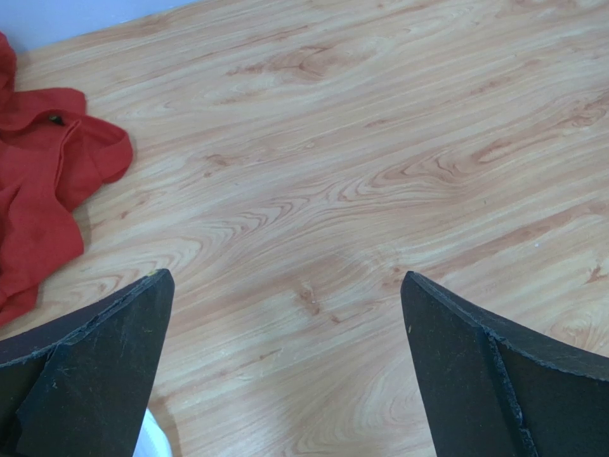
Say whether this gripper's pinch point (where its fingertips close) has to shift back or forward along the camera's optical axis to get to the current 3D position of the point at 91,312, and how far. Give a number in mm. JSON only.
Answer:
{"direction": "back", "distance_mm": 51}

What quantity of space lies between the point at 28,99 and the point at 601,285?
64.5 centimetres

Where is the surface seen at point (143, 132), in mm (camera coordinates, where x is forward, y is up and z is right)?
(460, 109, -184)

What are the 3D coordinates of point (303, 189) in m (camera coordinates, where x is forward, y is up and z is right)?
(0.438, 0.041, -0.002)

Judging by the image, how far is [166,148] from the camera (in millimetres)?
453

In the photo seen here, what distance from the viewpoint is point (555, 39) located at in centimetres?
52.4

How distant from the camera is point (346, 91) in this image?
1.599ft

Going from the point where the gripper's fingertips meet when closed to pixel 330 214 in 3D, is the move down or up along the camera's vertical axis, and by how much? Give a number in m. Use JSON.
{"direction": "up", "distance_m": 0.034}

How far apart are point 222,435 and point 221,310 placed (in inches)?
4.29

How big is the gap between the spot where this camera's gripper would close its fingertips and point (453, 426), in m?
0.070

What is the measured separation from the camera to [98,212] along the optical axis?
16.64 inches

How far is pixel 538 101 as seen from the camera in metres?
0.487

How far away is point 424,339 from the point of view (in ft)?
0.417

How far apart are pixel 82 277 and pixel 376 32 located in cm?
44.6

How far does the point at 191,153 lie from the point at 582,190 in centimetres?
42.2

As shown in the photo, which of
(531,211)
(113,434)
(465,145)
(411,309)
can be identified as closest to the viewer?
(113,434)

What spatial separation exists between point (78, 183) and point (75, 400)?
367mm

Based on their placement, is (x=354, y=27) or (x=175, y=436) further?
(x=354, y=27)

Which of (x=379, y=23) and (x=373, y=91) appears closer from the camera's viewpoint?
(x=373, y=91)

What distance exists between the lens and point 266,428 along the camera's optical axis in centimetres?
35.3

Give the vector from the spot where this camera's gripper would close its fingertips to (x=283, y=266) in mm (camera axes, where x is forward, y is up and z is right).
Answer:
(258, -17, -15)

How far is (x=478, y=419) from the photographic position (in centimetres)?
9.1

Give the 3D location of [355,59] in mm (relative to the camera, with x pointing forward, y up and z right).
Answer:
(506, 206, 61)

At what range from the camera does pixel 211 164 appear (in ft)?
1.466

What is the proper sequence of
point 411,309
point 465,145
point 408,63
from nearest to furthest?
point 411,309, point 465,145, point 408,63

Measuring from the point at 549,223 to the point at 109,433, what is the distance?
0.452 meters

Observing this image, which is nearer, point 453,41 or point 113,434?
point 113,434
